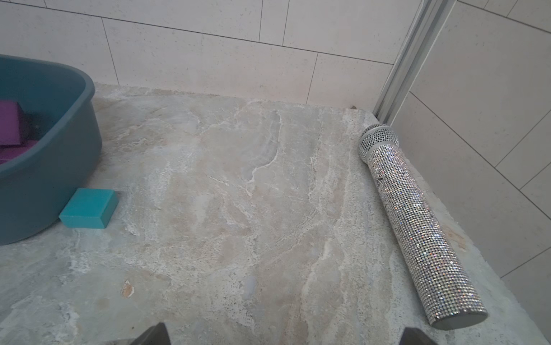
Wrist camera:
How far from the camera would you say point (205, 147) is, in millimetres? 303 mm.
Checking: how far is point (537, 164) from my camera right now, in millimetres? I'd estimate 250 mm.
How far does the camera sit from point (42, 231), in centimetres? Estimated at 19.7 cm.
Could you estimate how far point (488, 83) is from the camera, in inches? Roughly 12.1 in.
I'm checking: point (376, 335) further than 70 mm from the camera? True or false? True
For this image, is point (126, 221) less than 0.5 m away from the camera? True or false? True
